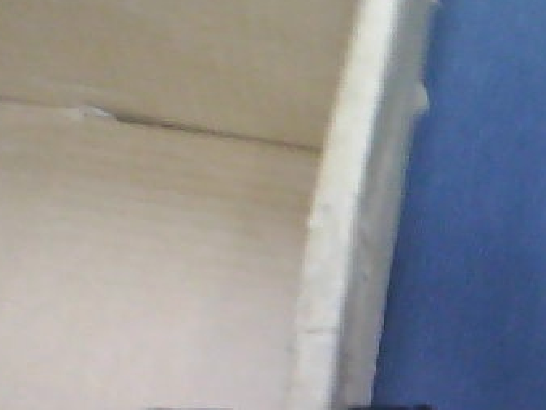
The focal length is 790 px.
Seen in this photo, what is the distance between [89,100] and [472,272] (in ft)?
0.65

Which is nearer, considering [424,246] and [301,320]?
[301,320]

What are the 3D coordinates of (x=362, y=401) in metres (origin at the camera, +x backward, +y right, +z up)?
(-0.271, 0.031, -0.068)

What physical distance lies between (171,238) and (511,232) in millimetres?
176

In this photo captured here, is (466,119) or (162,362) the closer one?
(162,362)

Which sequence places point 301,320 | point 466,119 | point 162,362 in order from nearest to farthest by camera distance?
point 301,320
point 162,362
point 466,119

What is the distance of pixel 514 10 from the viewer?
1.515ft

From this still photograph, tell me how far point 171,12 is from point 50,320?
0.13 meters

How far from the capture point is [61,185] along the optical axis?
0.35 metres

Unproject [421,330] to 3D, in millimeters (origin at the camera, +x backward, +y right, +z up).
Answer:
(-364, 69, -58)

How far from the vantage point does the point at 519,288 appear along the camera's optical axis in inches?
15.13

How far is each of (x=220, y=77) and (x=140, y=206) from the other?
6.5cm

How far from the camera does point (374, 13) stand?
11.3 centimetres

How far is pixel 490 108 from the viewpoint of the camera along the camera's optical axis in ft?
1.41

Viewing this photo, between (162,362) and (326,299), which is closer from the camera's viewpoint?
(326,299)

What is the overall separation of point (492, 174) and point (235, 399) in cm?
19.3

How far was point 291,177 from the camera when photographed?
35.0cm

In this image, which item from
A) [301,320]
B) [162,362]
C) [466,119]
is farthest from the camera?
[466,119]

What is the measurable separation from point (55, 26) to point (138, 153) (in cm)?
6.4

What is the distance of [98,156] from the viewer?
1.152 ft

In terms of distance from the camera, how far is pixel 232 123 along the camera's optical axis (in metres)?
0.34

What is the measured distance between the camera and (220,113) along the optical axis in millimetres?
339

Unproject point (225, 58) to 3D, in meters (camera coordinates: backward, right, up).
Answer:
(-0.304, -0.018, 0.055)
